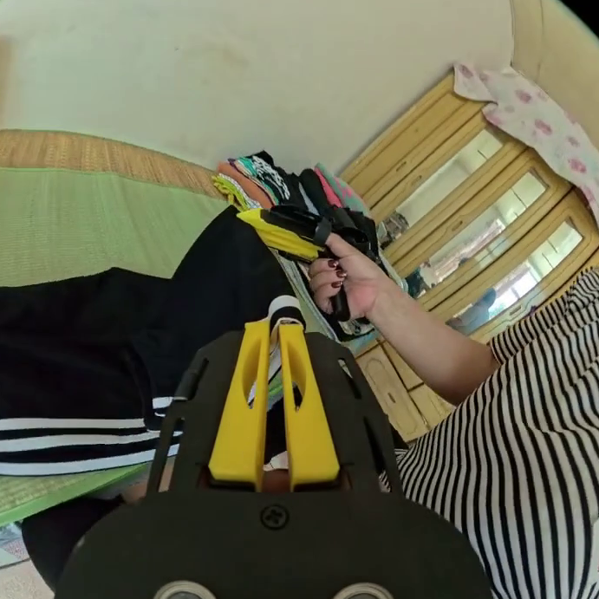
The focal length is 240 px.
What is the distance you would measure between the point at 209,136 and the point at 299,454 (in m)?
1.266

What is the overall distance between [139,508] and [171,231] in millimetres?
707

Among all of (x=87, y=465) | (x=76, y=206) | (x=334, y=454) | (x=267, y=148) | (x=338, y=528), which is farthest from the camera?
(x=267, y=148)

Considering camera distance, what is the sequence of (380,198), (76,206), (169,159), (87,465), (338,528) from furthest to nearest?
(380,198) > (169,159) > (76,206) > (87,465) > (338,528)

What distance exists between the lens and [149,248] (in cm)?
52.5

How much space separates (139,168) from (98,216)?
348 mm

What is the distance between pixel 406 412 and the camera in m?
1.645

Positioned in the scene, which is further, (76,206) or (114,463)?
(76,206)

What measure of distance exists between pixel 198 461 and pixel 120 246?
581 mm

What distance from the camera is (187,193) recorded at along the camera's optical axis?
79.8cm

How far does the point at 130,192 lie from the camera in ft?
1.918

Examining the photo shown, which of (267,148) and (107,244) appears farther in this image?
(267,148)

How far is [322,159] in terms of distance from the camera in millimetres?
1498

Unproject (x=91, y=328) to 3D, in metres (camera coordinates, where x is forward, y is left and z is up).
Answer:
(0.301, 0.332, -0.035)

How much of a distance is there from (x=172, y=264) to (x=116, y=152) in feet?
1.906

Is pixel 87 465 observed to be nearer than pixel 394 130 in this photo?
Yes

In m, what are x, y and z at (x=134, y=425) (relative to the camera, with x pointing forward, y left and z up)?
(0.259, 0.228, -0.169)

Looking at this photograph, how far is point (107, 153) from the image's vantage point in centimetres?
60.5

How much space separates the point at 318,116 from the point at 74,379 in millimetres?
1537

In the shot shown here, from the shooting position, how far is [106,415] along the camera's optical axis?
0.782ft

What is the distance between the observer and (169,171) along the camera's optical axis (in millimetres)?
809

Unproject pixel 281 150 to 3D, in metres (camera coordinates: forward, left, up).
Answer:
(1.258, 0.086, 0.846)

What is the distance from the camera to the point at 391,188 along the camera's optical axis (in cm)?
155.9
